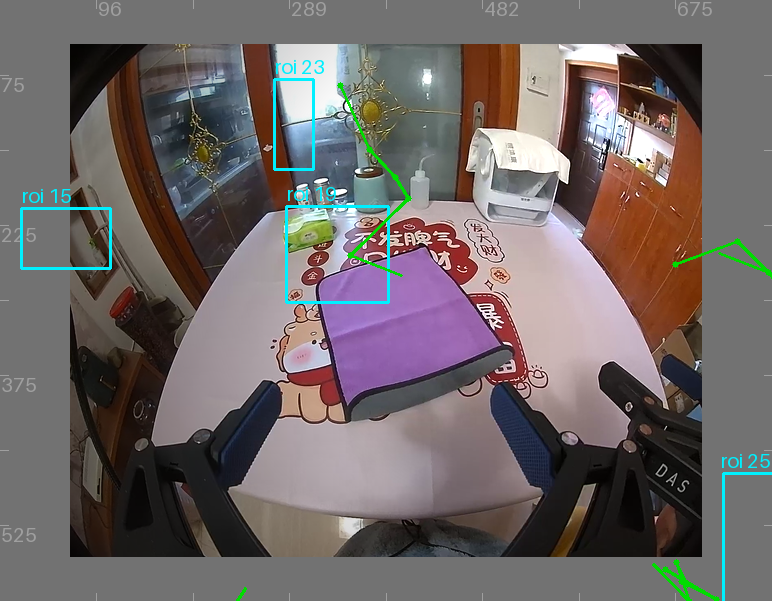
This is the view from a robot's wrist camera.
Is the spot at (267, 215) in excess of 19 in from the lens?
Yep
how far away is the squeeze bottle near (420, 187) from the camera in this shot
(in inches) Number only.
29.1
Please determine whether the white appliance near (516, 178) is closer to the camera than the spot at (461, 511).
Nope
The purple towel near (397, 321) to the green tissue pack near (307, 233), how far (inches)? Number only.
14.0
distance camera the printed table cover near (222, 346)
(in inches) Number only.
17.3
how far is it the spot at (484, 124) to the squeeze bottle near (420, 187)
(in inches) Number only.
13.2
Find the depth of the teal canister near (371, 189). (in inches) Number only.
28.3
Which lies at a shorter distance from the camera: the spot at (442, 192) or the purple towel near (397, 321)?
purple towel near (397, 321)
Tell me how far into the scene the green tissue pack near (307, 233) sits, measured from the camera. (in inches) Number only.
24.8
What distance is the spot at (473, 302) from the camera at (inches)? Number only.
19.5
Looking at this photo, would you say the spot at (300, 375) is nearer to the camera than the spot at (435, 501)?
Nope
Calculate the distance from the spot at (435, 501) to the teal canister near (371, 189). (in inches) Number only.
30.5
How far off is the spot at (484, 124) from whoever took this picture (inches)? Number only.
25.4
